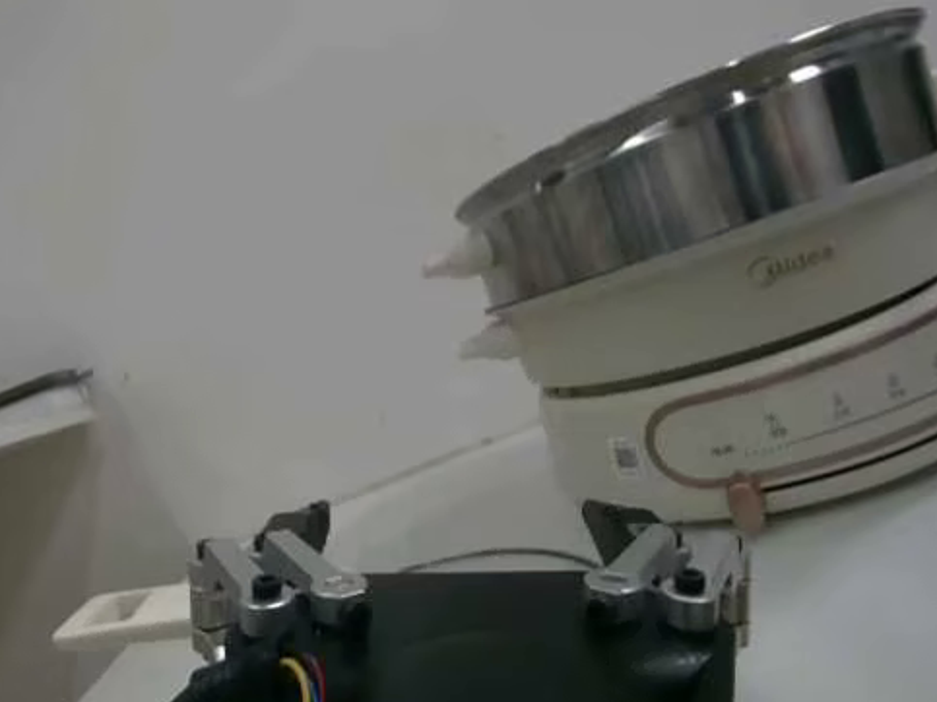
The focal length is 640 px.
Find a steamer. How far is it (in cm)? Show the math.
Location: (732, 177)
Opposite edges: (654, 95), (821, 500)
Size in the image = sqrt((821 - 654)^2 + (500 - 95)^2) = 438 px
Actual size ≈ 21.0 cm
Distance = focal length * actual size / size in the image = 640 * 21.0 / 438 = 30.7 cm
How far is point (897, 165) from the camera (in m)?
0.293
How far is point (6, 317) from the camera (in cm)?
73.5
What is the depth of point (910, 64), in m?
0.307
